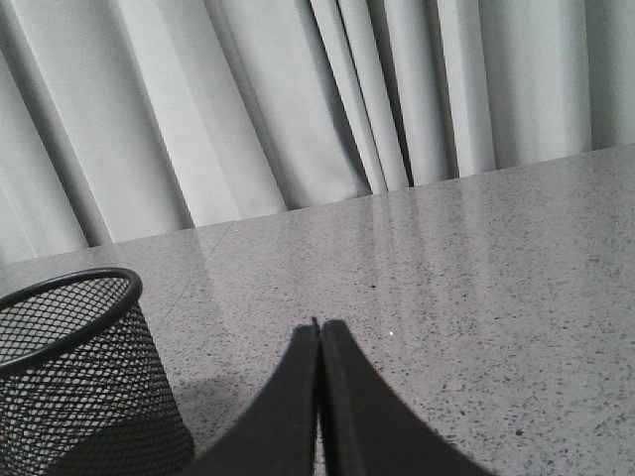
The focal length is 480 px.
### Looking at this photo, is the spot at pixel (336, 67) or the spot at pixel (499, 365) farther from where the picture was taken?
The spot at pixel (336, 67)

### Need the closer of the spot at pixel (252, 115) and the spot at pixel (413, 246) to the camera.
The spot at pixel (413, 246)

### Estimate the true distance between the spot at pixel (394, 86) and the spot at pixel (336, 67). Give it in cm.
7.4 cm

